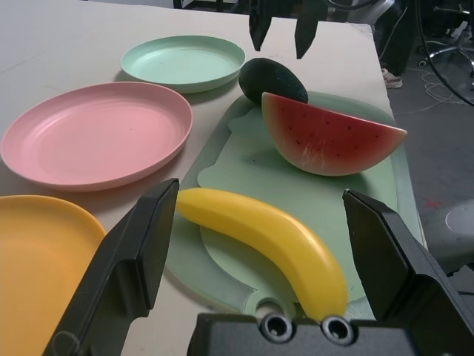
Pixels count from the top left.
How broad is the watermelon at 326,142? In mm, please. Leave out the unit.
59
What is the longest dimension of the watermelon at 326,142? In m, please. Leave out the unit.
0.107
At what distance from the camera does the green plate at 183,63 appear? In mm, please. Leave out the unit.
485
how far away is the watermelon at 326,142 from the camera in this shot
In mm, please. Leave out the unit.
259
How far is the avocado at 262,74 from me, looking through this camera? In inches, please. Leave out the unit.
13.4
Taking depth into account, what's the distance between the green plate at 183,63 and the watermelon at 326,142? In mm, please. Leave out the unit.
325
